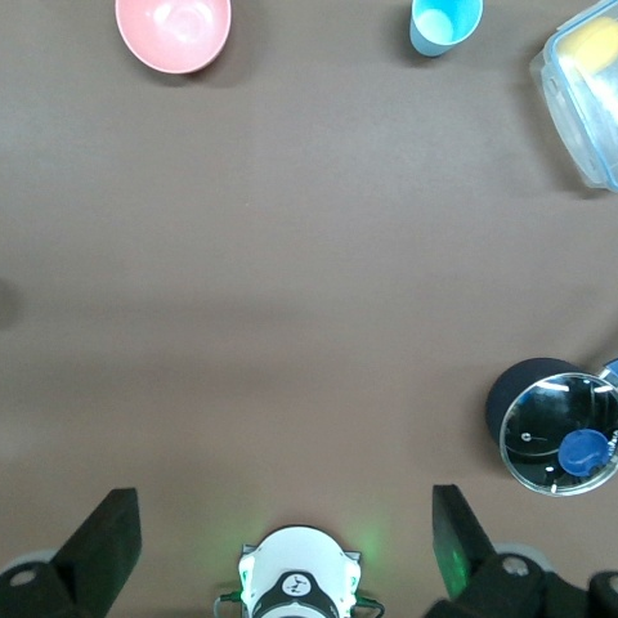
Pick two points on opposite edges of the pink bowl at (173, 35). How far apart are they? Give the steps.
True span ~ 12.5 cm
Edge pixels: (122, 36), (227, 36)
Span in pixels = 227 - 122 = 105 px
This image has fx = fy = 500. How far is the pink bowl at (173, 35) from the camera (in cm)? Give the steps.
Distance from the camera = focal length * true span / span in pixels = 500 * 12.5 / 105 = 59.5 cm
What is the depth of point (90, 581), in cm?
11.8
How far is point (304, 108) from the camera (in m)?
0.641
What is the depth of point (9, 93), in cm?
64.6
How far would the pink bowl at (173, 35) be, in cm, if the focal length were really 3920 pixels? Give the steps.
Distance from the camera = focal length * true span / span in pixels = 3920 * 12.5 / 105 = 466.7 cm
